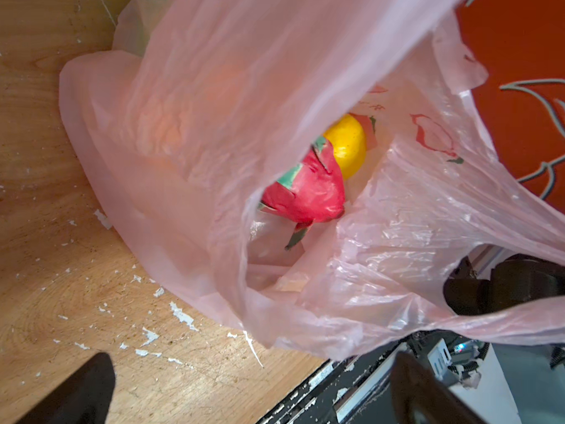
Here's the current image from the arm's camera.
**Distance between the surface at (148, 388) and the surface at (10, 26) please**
330 mm.

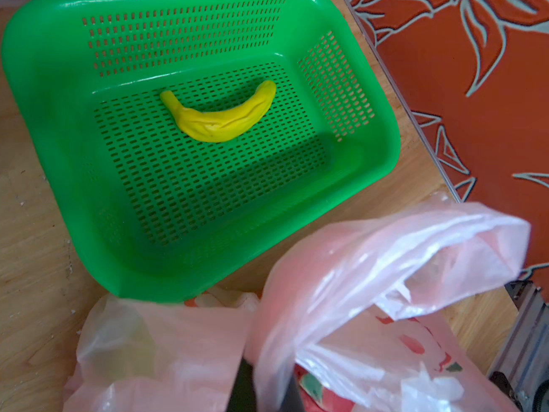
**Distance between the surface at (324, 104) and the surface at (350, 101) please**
47 mm.

